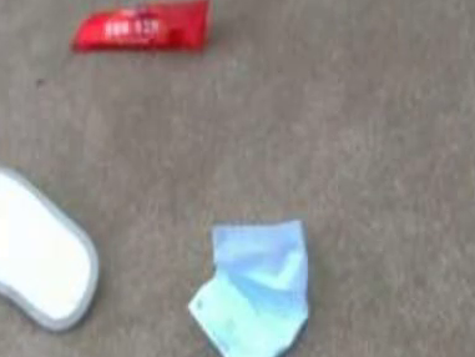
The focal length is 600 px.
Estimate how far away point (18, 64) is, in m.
0.953
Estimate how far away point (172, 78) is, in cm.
80.3
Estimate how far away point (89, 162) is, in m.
0.757
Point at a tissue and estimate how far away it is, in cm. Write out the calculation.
Position in the image: (256, 298)
Edges: (187, 307), (308, 304)
Size in the image = √((308 − 187)² + (307 − 304)²) = 121 px
Physical size ≈ 11.0 cm
Distance from the camera = focal length × physical size ÷ size in the image = 600 × 11.0 ÷ 121 = 54.5 cm
